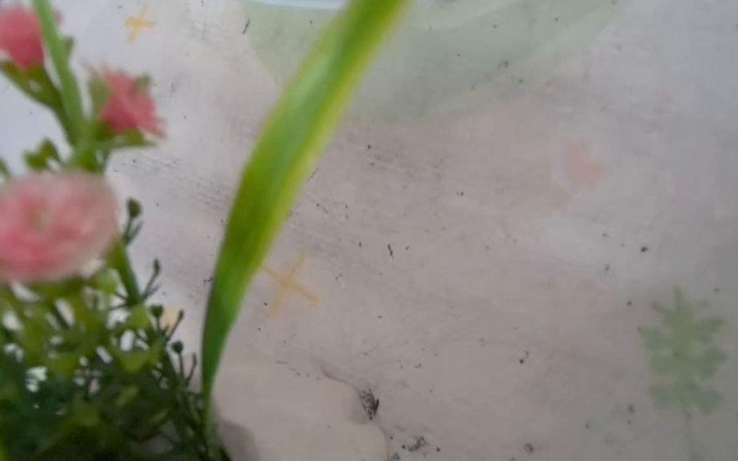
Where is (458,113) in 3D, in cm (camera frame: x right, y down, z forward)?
(3.3, -4.1, 17.7)

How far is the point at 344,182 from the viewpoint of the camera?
0.182m

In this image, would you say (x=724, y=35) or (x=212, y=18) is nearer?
(x=724, y=35)

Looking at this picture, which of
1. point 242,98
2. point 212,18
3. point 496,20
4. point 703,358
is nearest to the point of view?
point 703,358

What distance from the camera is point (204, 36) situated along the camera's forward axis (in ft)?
0.756

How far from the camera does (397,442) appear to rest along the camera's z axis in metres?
0.146

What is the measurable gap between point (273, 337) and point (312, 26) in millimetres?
134

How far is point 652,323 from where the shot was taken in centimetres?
13.9

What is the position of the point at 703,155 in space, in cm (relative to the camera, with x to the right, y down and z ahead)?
(10.5, -2.1, 15.0)

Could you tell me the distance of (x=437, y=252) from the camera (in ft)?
0.535

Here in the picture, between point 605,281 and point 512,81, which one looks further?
point 512,81

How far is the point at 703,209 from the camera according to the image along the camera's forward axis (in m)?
0.145

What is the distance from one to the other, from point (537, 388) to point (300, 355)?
0.086 metres

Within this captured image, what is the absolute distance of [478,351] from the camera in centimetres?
14.9

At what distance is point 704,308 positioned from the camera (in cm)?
13.7

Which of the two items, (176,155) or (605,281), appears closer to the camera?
(605,281)

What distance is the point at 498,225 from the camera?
0.526ft

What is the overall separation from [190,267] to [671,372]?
0.185m

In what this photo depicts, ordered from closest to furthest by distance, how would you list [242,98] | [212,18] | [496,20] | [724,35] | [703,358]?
[703,358]
[724,35]
[496,20]
[242,98]
[212,18]

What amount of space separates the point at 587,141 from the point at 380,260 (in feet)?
0.266

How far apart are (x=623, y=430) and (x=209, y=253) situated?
169mm

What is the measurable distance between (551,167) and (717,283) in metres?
0.059

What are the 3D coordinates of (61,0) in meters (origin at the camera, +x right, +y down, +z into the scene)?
(-0.198, -0.135, 0.280)
